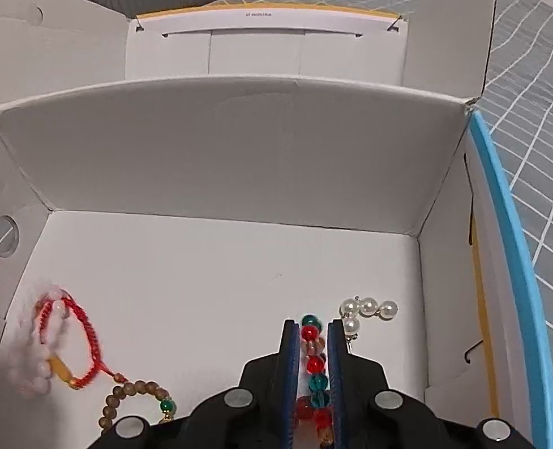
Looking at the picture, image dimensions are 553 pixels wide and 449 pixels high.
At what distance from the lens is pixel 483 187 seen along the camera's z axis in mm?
135

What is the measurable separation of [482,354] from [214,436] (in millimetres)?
113

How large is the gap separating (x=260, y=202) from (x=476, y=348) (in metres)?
0.166

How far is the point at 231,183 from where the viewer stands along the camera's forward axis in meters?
0.230

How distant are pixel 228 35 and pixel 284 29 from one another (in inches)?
2.58

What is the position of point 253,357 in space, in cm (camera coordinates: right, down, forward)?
(-1.5, 8.0, 20.0)

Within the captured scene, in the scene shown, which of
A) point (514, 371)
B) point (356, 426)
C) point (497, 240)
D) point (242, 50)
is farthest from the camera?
point (242, 50)

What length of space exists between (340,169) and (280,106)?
2.16 inches

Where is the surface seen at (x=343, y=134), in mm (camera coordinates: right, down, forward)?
(36, -50, 185)

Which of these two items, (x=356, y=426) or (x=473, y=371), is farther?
(x=473, y=371)

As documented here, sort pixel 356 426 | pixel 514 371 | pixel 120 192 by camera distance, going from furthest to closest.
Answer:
pixel 120 192 → pixel 514 371 → pixel 356 426

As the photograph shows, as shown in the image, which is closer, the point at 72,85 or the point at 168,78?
the point at 168,78

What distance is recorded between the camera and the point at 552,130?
1.165 feet

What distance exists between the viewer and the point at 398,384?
0.182m

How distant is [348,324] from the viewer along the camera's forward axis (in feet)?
0.681

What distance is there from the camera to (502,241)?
113 mm

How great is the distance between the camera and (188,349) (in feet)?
0.673

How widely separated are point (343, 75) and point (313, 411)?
337 millimetres

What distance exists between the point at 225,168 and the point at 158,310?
104 mm

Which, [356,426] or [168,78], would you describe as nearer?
[356,426]

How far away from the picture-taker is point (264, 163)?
0.693 ft

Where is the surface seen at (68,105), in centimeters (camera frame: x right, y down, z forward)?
(-13.7, -7.8, 18.8)

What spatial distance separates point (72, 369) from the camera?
0.646ft
